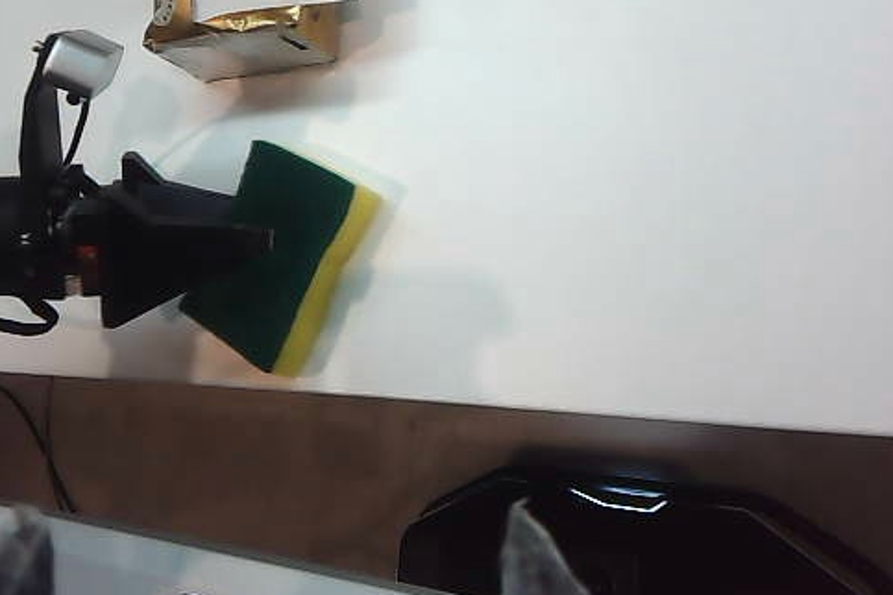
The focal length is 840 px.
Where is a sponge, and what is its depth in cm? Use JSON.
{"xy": [269, 309], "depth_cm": 41.7}
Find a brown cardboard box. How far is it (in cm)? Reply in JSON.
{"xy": [241, 43], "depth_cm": 44.6}
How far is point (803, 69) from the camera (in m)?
0.335
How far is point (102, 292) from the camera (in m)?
0.380
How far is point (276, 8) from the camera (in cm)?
42.2
